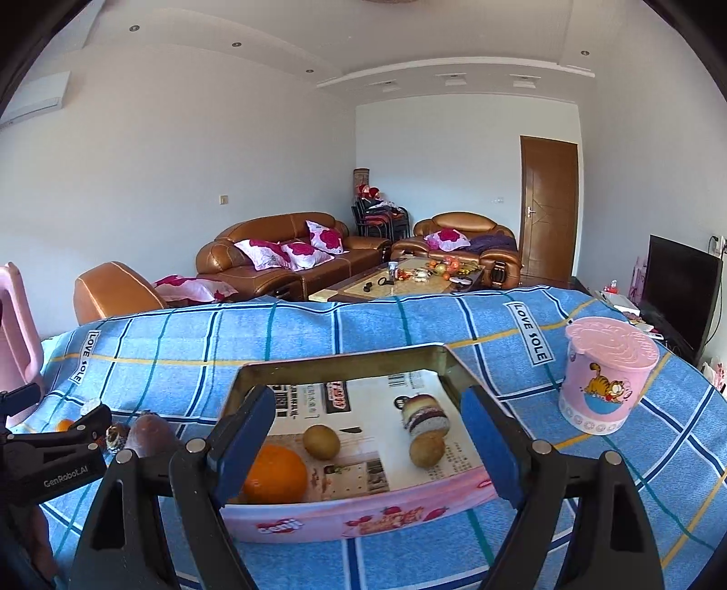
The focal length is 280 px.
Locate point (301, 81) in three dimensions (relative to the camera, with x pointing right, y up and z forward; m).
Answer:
(-0.870, 3.093, 2.708)

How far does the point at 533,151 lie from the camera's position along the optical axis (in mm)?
3017

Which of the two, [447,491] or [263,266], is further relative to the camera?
[263,266]

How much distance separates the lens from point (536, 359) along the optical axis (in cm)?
28.0

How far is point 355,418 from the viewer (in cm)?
23.5

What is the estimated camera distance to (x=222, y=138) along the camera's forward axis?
2095 millimetres

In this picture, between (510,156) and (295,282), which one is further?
(510,156)

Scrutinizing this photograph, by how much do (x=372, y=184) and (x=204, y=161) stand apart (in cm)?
279.0

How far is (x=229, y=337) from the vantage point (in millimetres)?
298

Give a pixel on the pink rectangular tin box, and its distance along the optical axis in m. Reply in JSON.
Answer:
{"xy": [354, 517], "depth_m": 0.120}

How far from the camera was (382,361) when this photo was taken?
26.7cm

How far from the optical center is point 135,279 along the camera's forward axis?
2.840 feet

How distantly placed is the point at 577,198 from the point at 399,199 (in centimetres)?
279.8

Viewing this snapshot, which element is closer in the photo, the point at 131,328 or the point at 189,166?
the point at 131,328

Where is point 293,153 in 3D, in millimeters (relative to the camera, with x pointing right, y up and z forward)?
(-908, 1976, 2976)

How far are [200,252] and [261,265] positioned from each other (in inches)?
28.99

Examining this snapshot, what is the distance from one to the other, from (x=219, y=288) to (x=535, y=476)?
63.96 inches

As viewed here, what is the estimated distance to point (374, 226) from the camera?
3.80 meters
